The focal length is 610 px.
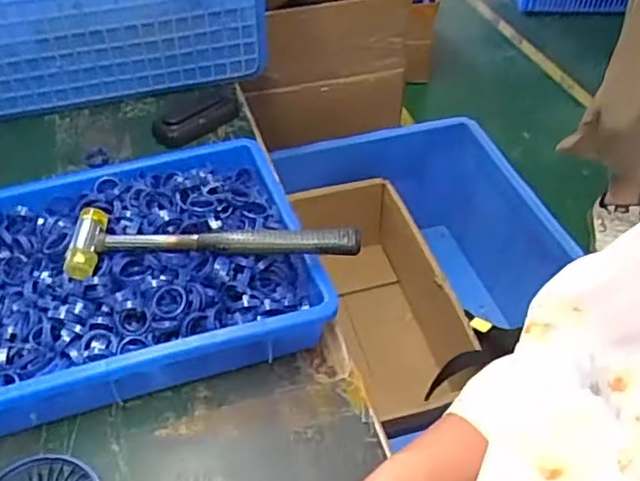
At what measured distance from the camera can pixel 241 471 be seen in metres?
0.449

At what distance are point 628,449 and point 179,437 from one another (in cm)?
32.1

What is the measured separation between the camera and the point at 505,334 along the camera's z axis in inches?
34.33

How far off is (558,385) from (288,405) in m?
0.247

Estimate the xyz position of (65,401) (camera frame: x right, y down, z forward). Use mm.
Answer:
(-193, 122, 447)

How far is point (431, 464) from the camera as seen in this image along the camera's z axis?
363 mm

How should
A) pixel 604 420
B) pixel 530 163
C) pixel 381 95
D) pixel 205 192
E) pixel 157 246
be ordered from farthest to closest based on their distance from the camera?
pixel 530 163 > pixel 381 95 > pixel 205 192 > pixel 157 246 > pixel 604 420

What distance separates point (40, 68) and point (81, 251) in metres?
0.345

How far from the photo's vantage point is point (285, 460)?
456 mm

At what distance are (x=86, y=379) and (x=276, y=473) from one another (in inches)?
6.17

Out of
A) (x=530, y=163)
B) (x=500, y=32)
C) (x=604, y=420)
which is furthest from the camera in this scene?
(x=500, y=32)

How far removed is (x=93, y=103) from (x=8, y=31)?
0.418 ft

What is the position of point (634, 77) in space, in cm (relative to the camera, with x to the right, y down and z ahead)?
(60.3, -31.3, 122.1)

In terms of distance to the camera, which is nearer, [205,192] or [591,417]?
[591,417]

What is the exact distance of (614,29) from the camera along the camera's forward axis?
8.278 feet

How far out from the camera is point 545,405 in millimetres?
294

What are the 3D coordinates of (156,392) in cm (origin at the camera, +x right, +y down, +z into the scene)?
(-13.3, 12.4, 48.5)

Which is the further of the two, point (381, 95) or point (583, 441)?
point (381, 95)

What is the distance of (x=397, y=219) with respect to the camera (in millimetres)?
1055

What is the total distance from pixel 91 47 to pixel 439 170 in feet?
1.901

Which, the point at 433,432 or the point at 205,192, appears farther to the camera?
the point at 205,192

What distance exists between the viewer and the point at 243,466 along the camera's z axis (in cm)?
45.2

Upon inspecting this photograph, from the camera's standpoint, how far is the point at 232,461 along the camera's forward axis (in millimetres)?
453
